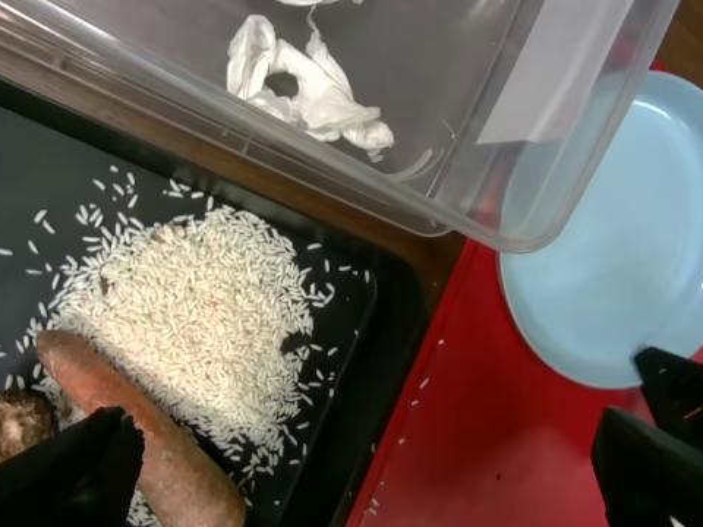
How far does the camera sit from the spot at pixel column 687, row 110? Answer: 27.9 cm
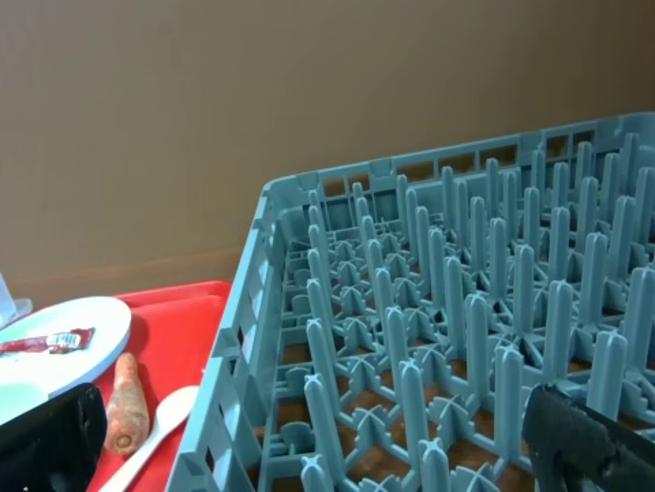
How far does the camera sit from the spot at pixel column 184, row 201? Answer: 62.3 cm
